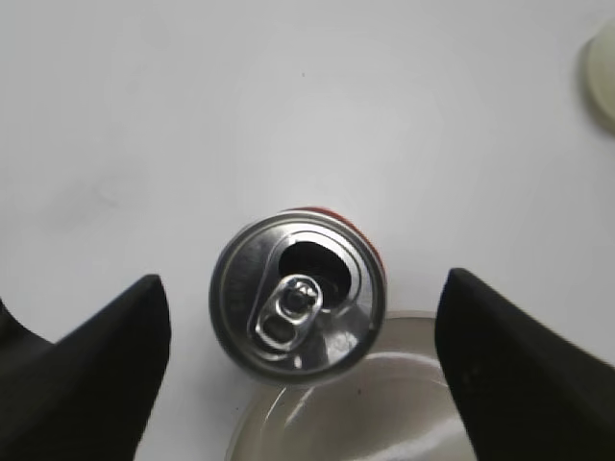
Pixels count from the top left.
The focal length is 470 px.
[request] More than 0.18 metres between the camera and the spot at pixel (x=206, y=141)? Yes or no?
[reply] yes
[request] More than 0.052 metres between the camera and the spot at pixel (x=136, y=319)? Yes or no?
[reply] yes
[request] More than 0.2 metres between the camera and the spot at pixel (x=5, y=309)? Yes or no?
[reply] yes
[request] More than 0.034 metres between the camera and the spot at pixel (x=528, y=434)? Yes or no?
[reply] yes
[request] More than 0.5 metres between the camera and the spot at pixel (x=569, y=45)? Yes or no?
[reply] no
